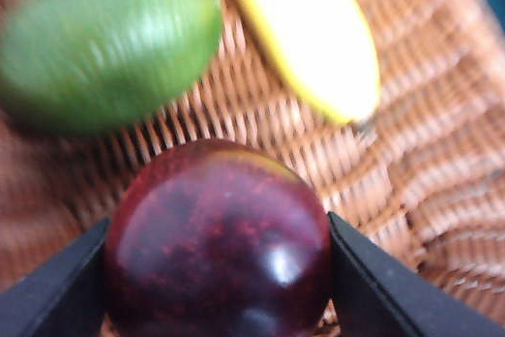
If the arm swaps the places of the green fruit at (106,45) and the banana at (290,6), which way does the banana at (290,6) travel in the image, left or right?
Answer: left
If this photo were mirrored left-to-right, would the green fruit at (106,45) appear on the left or right of the plum at (218,248)?
Answer: right
When adding a border on one side to centre the wicker basket at (445,132), which side is left without a border, right or left?
Answer: left
